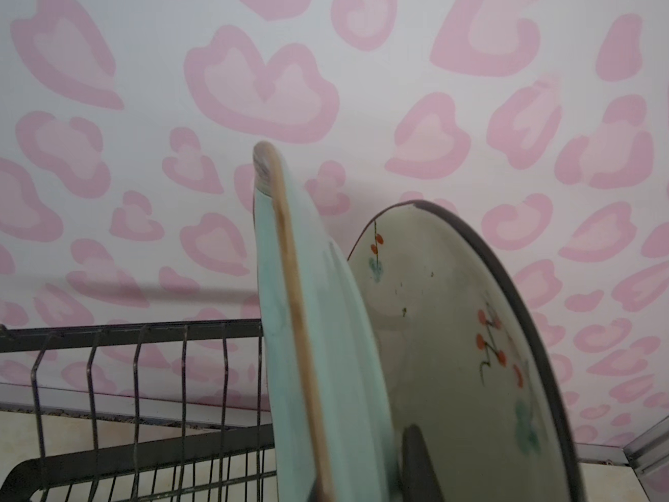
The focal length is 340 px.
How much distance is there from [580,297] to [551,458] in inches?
12.83

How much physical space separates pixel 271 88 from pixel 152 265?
7.71 inches

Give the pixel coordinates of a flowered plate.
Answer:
(457, 350)

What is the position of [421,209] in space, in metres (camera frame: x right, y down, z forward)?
(0.036, -0.016, 0.136)

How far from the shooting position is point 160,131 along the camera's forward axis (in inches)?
10.45

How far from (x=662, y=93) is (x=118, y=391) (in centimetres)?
61.2

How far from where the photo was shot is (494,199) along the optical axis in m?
0.274

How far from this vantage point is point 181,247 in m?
0.325

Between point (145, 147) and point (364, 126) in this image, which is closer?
point (364, 126)

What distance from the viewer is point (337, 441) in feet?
0.219

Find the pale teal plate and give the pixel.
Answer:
[345, 371]

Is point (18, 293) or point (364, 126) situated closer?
point (364, 126)

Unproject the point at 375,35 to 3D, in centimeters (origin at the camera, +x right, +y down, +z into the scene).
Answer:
(2.8, -12.9, 21.8)

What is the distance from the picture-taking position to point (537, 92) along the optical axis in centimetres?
22.6

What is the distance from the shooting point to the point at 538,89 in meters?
0.225

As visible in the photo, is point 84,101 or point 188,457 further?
point 188,457

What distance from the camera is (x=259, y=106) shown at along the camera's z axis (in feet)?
0.819

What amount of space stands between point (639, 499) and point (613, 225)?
41.3 cm

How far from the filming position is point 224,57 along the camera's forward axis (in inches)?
9.21
